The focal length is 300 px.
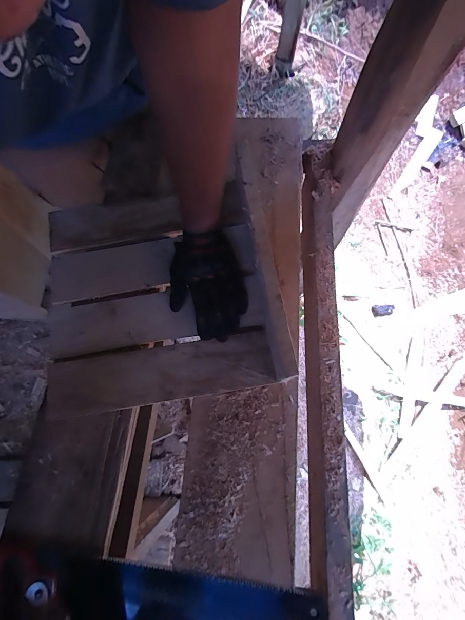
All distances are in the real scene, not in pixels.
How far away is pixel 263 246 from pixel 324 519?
42.4 cm

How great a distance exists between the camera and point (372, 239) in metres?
1.808

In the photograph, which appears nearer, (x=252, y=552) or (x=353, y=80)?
(x=252, y=552)

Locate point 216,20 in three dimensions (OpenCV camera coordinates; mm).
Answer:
(-13, -226, 232)

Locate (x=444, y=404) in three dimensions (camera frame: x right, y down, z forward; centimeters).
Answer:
(117.0, 52.1, 164.8)

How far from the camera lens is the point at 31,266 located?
101.8 cm

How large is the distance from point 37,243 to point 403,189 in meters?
2.076

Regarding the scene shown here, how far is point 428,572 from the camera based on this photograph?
149.9 cm

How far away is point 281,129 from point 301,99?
1.259 metres

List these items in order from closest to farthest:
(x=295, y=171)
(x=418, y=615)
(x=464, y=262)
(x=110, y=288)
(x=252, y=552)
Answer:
1. (x=252, y=552)
2. (x=110, y=288)
3. (x=295, y=171)
4. (x=418, y=615)
5. (x=464, y=262)

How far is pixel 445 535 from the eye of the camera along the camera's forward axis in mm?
1556

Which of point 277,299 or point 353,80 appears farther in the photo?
point 353,80

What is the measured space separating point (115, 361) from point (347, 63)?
2.271 meters

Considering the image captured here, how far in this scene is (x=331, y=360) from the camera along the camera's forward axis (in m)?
0.516

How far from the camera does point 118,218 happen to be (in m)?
0.582

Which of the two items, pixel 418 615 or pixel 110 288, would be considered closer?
pixel 110 288

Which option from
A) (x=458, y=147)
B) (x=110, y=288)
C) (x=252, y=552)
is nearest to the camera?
(x=252, y=552)

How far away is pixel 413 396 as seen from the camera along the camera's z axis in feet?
5.409

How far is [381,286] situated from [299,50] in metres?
1.382

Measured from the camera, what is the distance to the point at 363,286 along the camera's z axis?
1.697 meters

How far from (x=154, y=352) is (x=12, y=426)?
36.83 inches

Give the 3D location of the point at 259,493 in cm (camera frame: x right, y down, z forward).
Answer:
(4.0, 27.0, 43.8)

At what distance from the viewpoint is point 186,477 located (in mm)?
445
